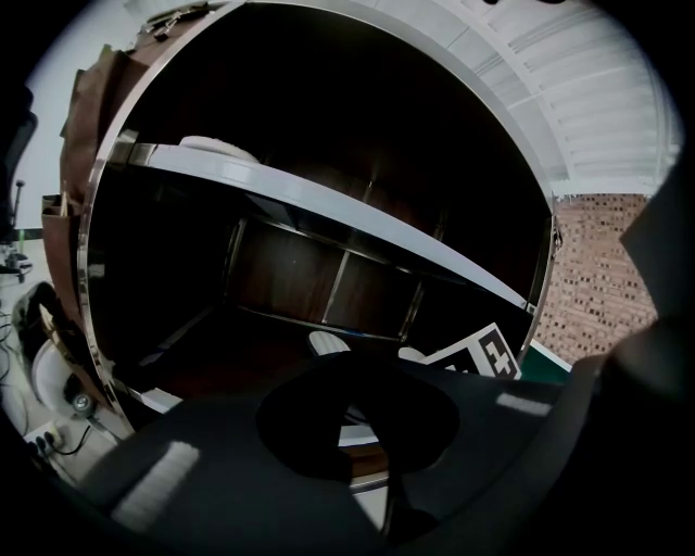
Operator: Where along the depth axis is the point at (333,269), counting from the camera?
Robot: 54.8 centimeters.
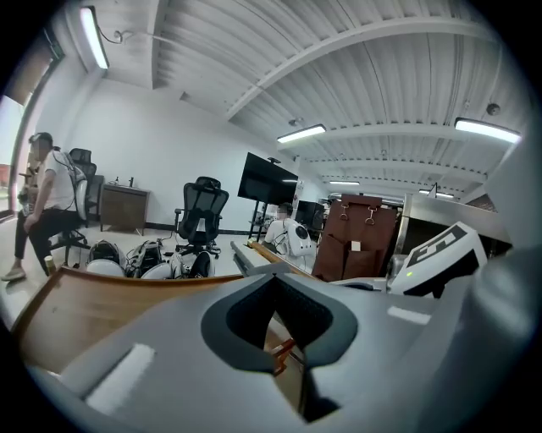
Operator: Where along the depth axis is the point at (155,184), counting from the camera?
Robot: 184.9 centimeters.
